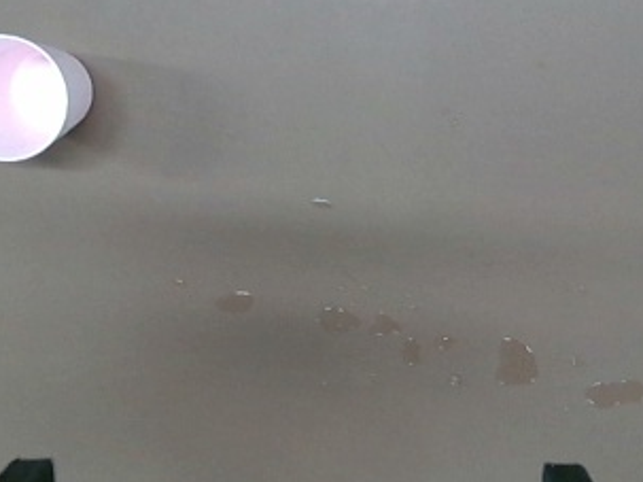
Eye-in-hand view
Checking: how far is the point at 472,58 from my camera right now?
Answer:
About 556 mm.
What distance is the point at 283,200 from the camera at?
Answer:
About 586 mm.
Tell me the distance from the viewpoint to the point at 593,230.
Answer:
Maybe 581 mm.
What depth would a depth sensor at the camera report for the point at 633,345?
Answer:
599 mm, roughly.
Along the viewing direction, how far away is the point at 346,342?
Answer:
608 mm.
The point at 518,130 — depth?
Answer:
Looks like 566 mm.
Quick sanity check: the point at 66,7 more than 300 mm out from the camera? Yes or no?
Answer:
yes
